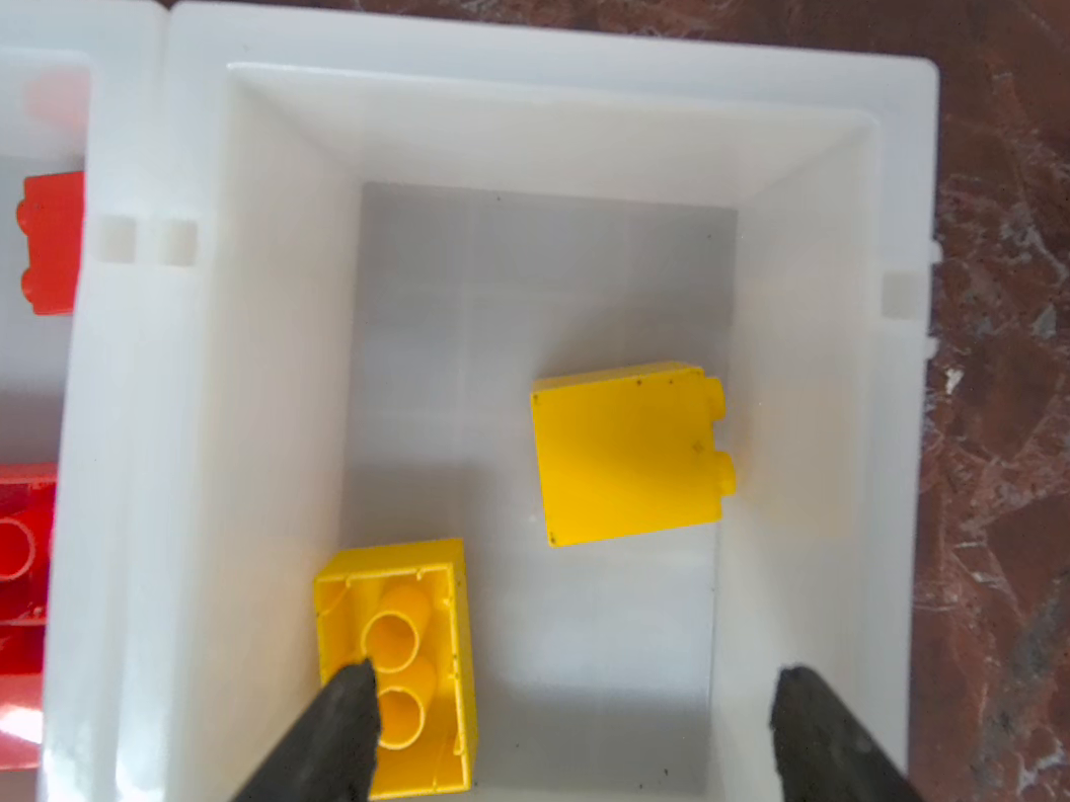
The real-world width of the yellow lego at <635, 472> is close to 3.8 centimeters.
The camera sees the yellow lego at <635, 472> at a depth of 15.0 centimeters.
